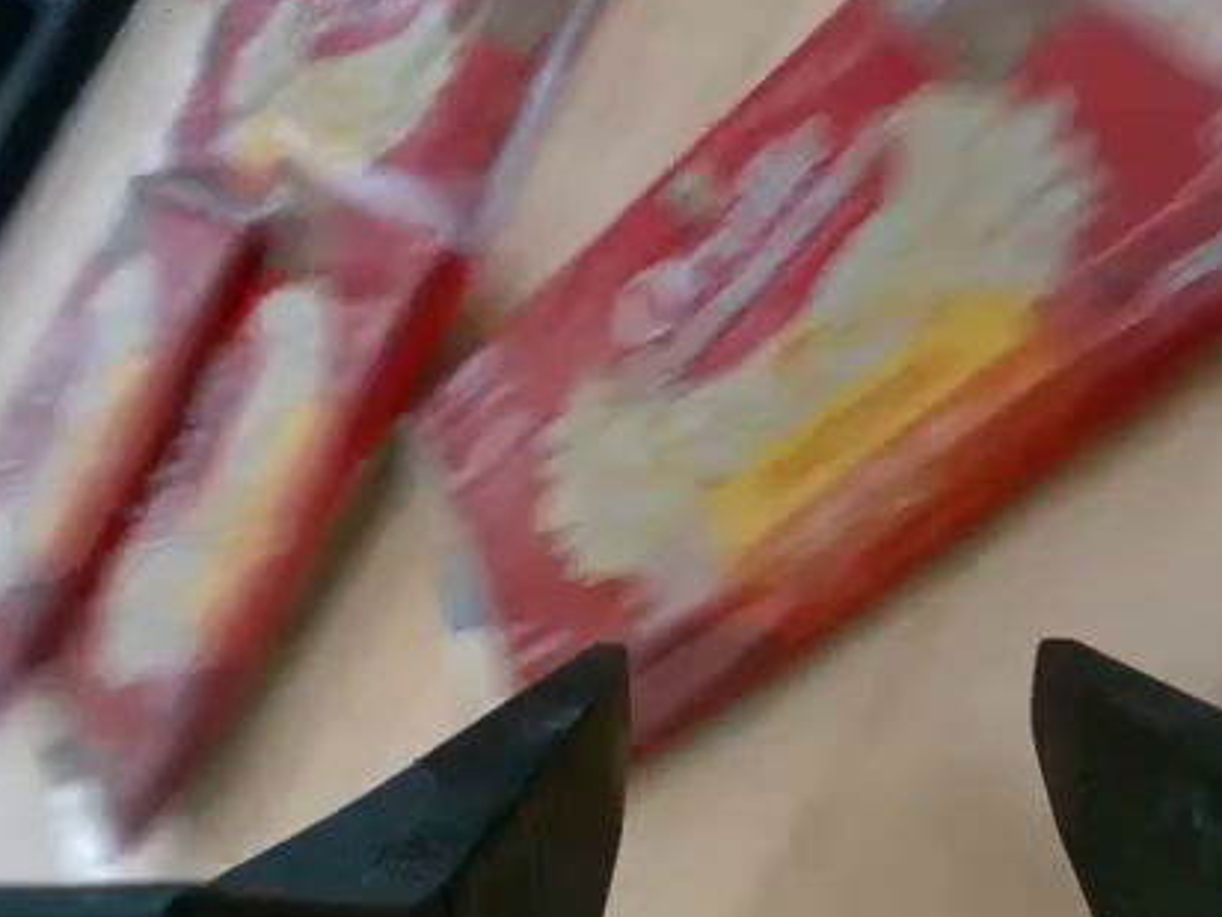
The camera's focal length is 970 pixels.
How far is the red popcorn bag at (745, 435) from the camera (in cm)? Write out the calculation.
True size ~ 15.8 cm
Endpoints: (504, 656), (1177, 42)
Size in the image = sqrt((1177 - 504)**2 + (656 - 42)**2) = 911 px
Distance from the camera = focal length * true size / size in the image = 970 * 15.8 / 911 = 16.8 cm
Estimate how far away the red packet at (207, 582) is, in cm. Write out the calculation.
True size ~ 15.7 cm
Endpoints: (103, 793), (387, 219)
Size in the image = sqrt((387 - 103)**2 + (793 - 219)**2) = 640 px
Distance from the camera = focal length * true size / size in the image = 970 * 15.7 / 640 = 23.8 cm
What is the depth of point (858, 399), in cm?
16.4
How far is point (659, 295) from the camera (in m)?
0.192
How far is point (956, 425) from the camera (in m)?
0.154
